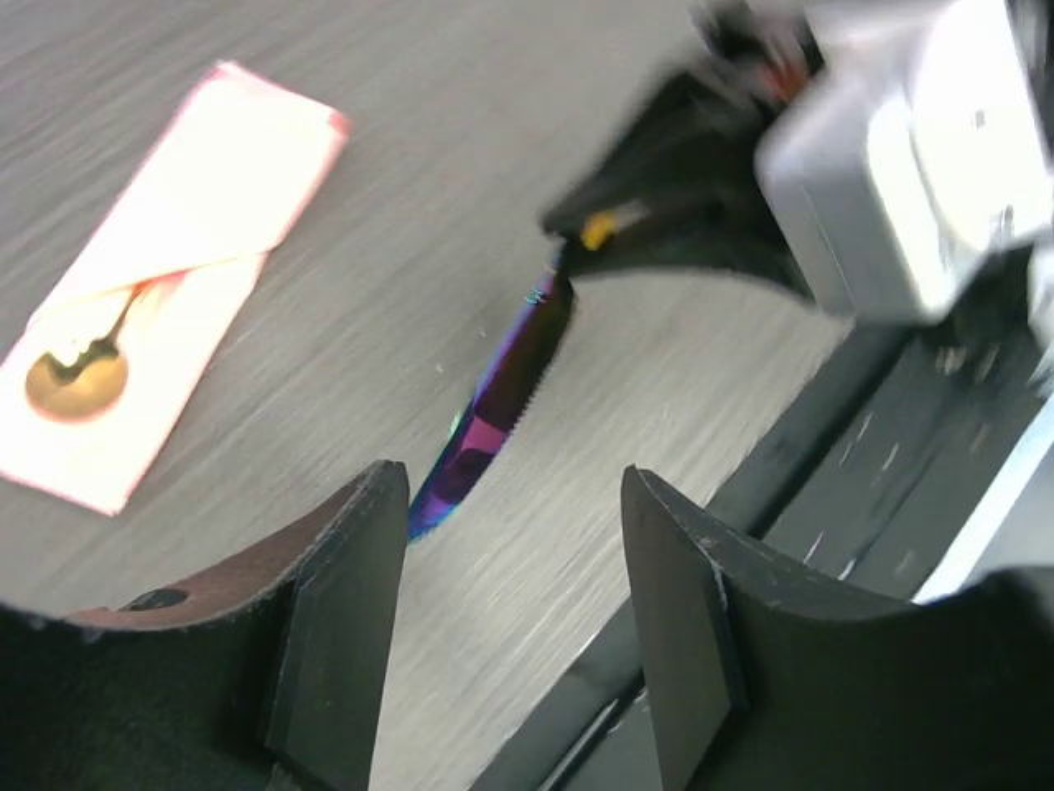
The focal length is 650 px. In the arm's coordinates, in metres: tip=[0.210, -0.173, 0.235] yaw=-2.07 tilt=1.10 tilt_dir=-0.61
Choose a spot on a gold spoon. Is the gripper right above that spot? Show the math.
Gold spoon: at (83, 388)
Spot straight below the gripper: (478, 493)
Offset right in the picture ≈ -0.173 m
Offset up in the picture ≈ 0.057 m
Picture right, in the arm's axes = (cos(yaw), sin(yaw)) = (cos(-2.07), sin(-2.07)) = (-0.479, -0.878)
Picture up, in the arm's axes = (-sin(yaw), cos(yaw)) = (0.878, -0.479)
Move = offset right × picture right + offset up × picture up = -0.173 × (-0.479, -0.878) + 0.057 × (0.878, -0.479) = (0.133, 0.125) m
Target = tip + move = (0.210, -0.173) + (0.133, 0.125) = (0.343, -0.048) m
Length of the move = √(0.133² + 0.125²) = 0.183 m
Lined up (within 0.02 m)? 0.183 ≥ 0.02, so no
